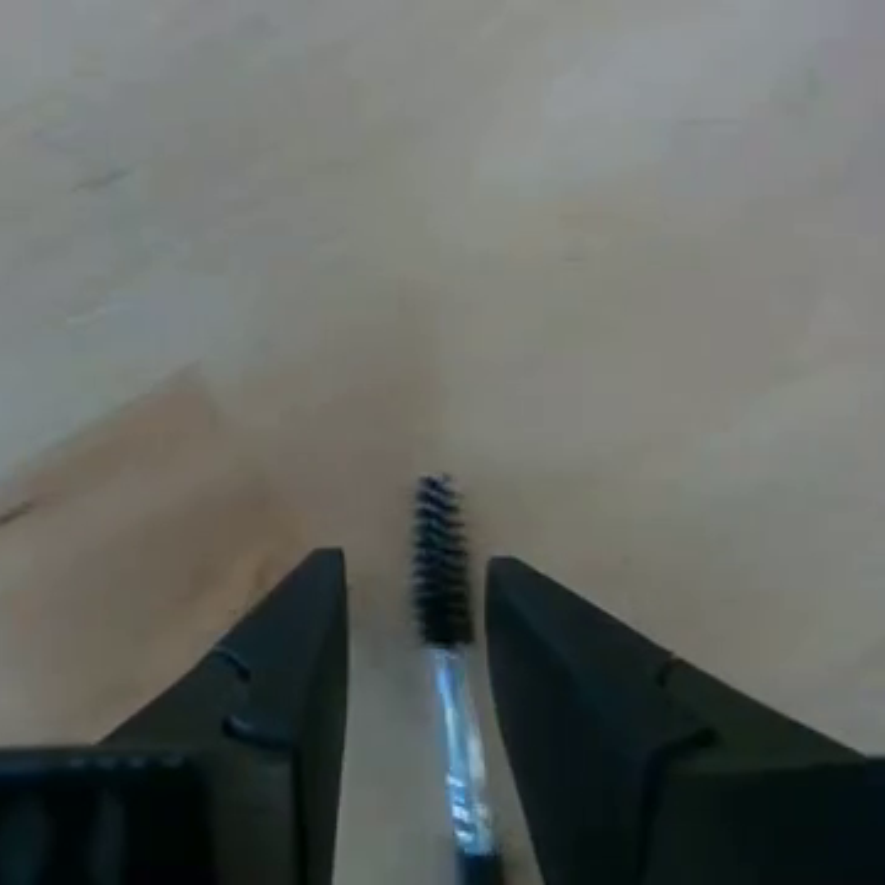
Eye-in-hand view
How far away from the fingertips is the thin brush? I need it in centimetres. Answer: 0.4
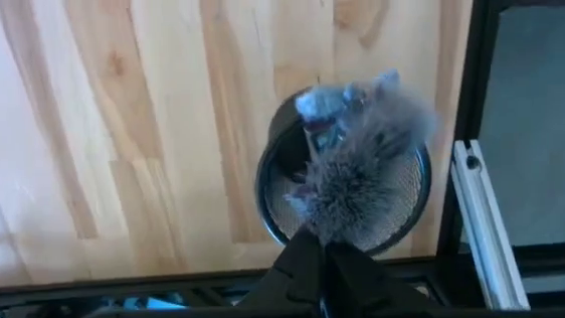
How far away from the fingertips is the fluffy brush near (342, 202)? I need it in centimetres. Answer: 1.7
